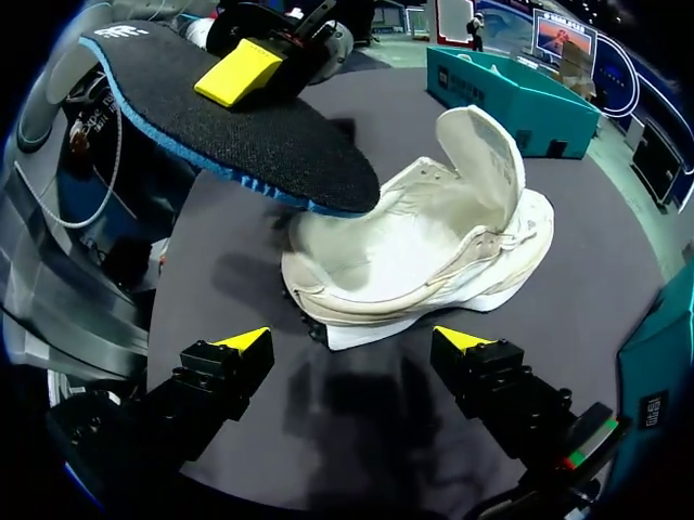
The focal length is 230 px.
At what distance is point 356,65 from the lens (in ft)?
11.103

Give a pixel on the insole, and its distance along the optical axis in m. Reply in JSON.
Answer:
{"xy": [251, 120], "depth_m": 0.077}

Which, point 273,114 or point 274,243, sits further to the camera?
point 274,243

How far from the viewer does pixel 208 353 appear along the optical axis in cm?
6.5

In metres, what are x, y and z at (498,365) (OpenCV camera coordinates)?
(0.053, 0.042, 0.062)

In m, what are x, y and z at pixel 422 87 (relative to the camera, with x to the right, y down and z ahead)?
(0.208, -0.476, 0.530)

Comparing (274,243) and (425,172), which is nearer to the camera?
(425,172)

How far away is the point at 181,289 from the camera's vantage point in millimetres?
259

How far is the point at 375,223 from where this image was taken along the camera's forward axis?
0.598 ft

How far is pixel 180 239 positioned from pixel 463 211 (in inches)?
16.38

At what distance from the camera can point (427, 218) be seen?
20.6cm

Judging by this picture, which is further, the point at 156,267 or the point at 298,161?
the point at 156,267

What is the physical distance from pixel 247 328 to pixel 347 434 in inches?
5.84

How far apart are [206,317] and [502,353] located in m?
0.290

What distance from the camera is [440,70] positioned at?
15.63 inches

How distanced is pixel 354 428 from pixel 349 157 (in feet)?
0.681

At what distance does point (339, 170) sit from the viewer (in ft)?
0.332

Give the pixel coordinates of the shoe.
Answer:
[434,261]

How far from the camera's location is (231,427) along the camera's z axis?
158 mm
